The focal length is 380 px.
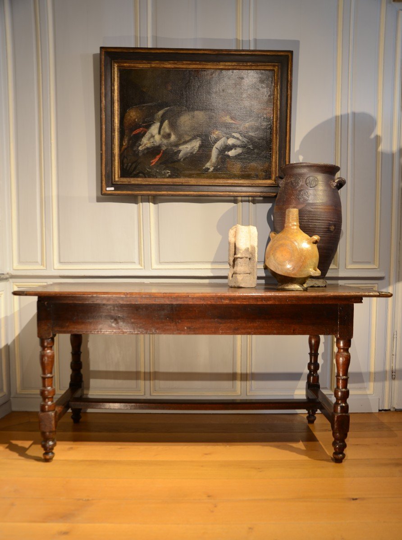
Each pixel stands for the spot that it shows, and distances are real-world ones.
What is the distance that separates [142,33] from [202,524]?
3.22 m

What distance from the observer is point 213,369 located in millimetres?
3111

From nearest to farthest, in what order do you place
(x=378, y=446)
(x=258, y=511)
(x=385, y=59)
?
(x=258, y=511) < (x=378, y=446) < (x=385, y=59)

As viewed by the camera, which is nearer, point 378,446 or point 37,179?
point 378,446

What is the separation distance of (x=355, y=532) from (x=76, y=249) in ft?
8.28

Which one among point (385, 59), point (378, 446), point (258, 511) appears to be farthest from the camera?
point (385, 59)

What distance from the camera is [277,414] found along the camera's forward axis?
3.06 meters

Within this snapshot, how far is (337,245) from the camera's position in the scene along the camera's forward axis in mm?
2705

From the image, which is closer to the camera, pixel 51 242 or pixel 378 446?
pixel 378 446

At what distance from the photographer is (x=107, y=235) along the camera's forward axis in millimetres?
3043

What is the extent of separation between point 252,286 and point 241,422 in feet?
3.75

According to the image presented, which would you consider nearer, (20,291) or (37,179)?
(20,291)

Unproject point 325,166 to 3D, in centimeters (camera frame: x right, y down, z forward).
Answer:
(86, -72, 266)

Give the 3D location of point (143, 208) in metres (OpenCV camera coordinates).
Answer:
(-0.45, -0.49, 3.03)

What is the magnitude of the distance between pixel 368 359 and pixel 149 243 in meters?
2.00

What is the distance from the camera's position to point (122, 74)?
291cm

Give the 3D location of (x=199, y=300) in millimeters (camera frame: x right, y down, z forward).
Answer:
(-6, 174, 2160)

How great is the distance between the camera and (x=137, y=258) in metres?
3.05

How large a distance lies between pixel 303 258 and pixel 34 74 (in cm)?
247

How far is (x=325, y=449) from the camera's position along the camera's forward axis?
2.49 metres

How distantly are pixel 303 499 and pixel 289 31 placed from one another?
318cm

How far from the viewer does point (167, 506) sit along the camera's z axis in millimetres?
1916

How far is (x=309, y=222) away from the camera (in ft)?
8.55
